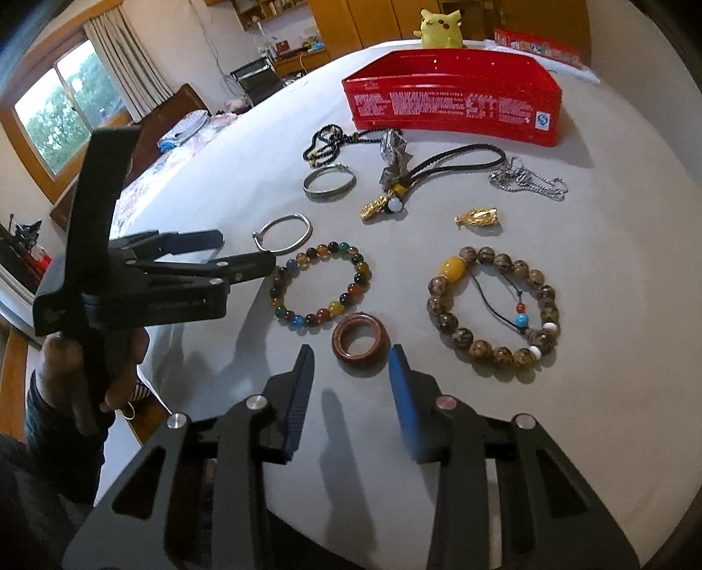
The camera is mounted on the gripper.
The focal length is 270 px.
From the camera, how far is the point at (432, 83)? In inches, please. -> The depth is 8.1 in.
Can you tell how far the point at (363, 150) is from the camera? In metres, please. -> Its depth is about 0.259 m.
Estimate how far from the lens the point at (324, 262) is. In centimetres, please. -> Roughly 18.4 cm.
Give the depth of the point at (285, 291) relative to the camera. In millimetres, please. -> It's about 178 mm away.
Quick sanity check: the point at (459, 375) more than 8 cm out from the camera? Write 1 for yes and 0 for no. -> 1
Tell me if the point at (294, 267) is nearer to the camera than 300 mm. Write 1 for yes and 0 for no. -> 1
